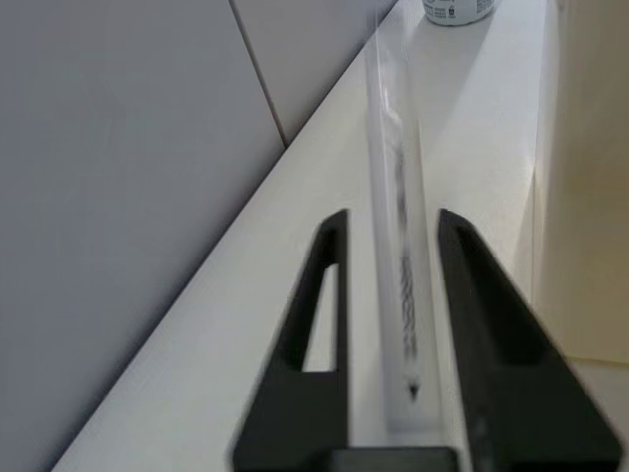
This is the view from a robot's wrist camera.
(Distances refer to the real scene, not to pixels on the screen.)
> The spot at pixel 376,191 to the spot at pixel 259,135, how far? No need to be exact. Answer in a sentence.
Measured point to point, the spot at pixel 376,191 and the spot at pixel 259,135 are 75 millimeters apart.
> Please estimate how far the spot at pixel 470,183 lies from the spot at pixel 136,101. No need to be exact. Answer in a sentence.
A string stretched from the spot at pixel 470,183 to the spot at pixel 136,101 would measure 150 millimeters.
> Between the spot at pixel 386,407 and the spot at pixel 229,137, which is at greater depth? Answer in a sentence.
From the camera's viewpoint, the farther of the spot at pixel 386,407 and the spot at pixel 229,137 is the spot at pixel 229,137.
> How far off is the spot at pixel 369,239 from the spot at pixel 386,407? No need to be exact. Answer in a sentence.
The spot at pixel 369,239 lies at a distance from the spot at pixel 386,407 of about 81 millimeters.
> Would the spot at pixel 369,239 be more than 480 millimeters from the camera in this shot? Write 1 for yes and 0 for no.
0
